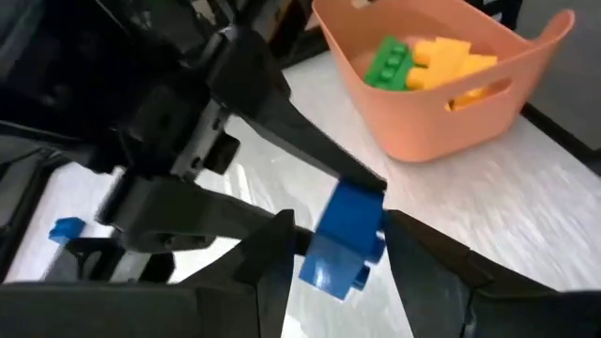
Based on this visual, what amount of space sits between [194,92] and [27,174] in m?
0.66

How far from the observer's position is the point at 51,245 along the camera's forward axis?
1.487 ft

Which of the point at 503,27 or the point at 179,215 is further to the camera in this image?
the point at 503,27

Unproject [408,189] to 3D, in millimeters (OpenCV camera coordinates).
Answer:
(116, 19, 333)

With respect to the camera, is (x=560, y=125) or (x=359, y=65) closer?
(x=560, y=125)

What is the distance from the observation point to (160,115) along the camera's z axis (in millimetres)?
124

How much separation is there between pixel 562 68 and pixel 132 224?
48.1 cm

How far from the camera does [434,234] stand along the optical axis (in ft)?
0.27

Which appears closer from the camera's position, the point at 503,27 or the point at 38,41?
the point at 38,41

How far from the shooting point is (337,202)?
114mm

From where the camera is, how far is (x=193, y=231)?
119 millimetres

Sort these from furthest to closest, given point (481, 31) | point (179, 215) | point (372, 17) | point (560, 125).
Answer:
point (372, 17) > point (481, 31) > point (560, 125) > point (179, 215)

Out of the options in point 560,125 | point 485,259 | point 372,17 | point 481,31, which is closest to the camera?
point 485,259

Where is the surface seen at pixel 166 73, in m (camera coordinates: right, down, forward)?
(-0.056, -0.040, 0.123)

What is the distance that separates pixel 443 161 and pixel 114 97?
12.71 inches

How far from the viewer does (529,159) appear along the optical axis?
1.023 feet

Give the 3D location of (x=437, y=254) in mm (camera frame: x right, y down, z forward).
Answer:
(31, 19, 70)

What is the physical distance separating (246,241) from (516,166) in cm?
33.1

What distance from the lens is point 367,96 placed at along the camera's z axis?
294 millimetres

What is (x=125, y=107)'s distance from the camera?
0.12 meters

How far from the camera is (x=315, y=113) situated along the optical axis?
45.7cm

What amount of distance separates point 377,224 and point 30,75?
0.12 m
